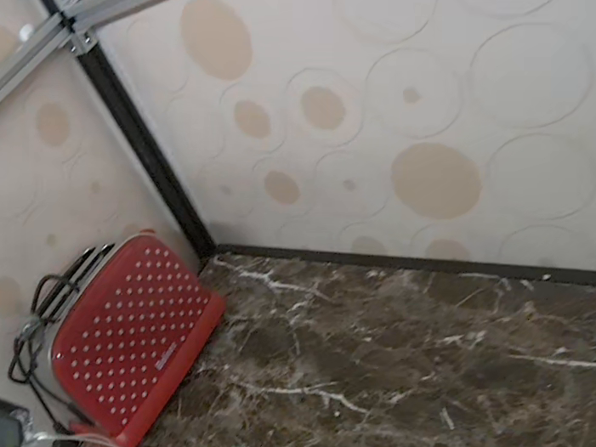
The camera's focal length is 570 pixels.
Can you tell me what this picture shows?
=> A red toaster with pale dots and a bundled black cord sits in the corner of a brown marbled countertop, against walls patterned with circles and ovals.
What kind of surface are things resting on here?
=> It's a dark brown, marble-patterned countertop with white veins.
If you measured from the camera, would the surface at (108, 152) or the surface at (1, 22) be closer?
=> surface at (1, 22)
Quick one: depth of the red toaster at (130, 347)? In cm, please. Just the number.
=> 72.7
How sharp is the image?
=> Slightly soft and blurry
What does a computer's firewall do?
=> Filters network traffic to block unwanted connections
